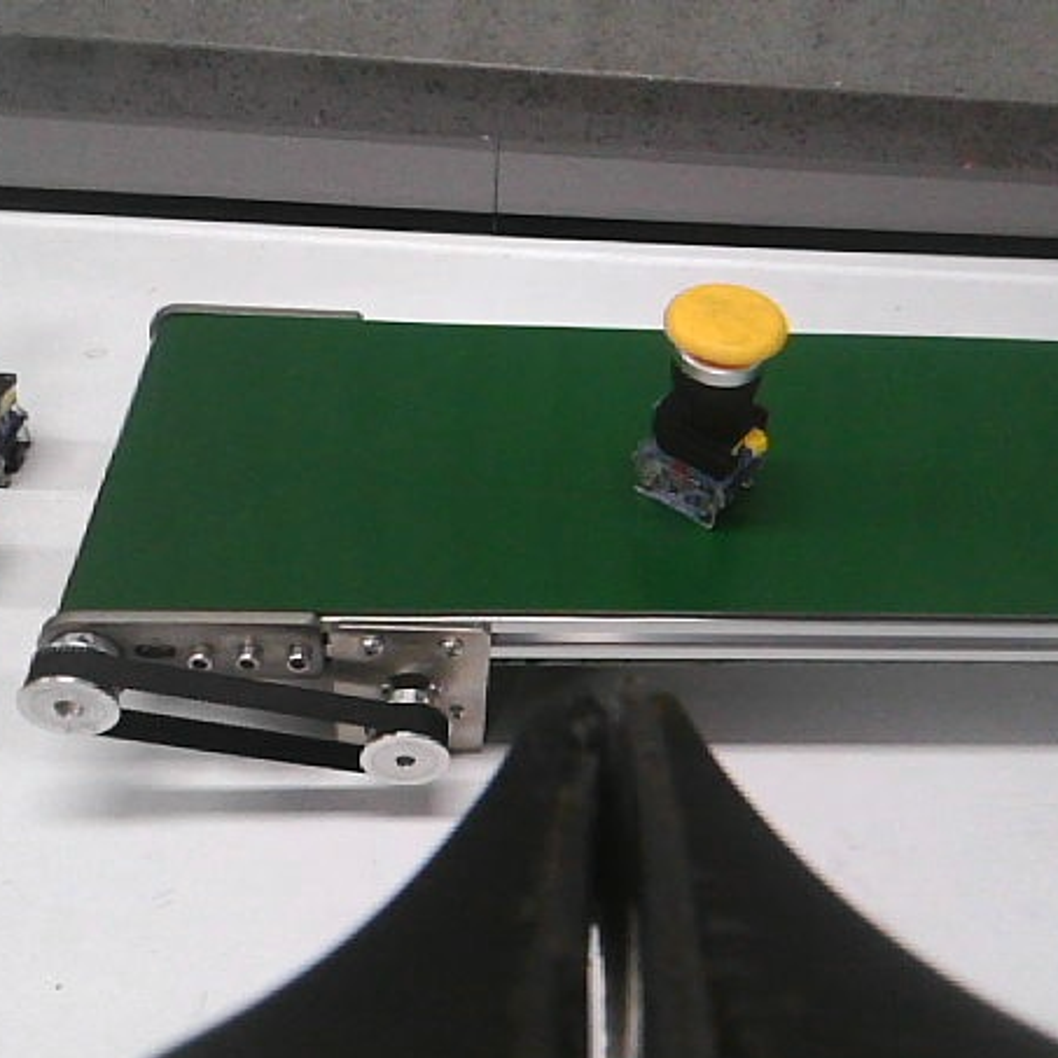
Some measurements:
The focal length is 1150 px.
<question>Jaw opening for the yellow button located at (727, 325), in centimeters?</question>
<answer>Approximately 3.9 cm.</answer>
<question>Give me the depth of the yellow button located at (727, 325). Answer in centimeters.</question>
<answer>Approximately 35.6 cm.</answer>
